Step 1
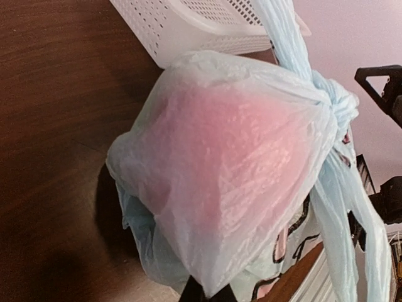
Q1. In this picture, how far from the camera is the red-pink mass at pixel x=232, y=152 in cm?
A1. approximately 8.0cm

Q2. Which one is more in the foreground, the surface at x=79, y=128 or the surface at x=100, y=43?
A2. the surface at x=79, y=128

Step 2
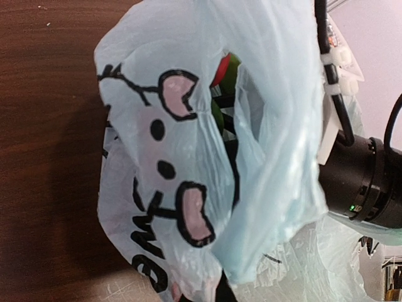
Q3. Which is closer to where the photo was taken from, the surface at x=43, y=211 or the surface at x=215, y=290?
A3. the surface at x=215, y=290

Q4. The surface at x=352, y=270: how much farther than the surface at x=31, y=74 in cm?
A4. approximately 22.0cm

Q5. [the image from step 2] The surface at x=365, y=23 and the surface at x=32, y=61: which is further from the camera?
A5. the surface at x=365, y=23

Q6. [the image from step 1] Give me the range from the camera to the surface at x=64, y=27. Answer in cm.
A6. approximately 18.7cm

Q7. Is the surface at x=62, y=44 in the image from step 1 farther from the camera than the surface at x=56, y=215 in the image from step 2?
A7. yes

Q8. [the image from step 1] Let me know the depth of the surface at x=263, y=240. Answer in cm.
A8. approximately 7.4cm

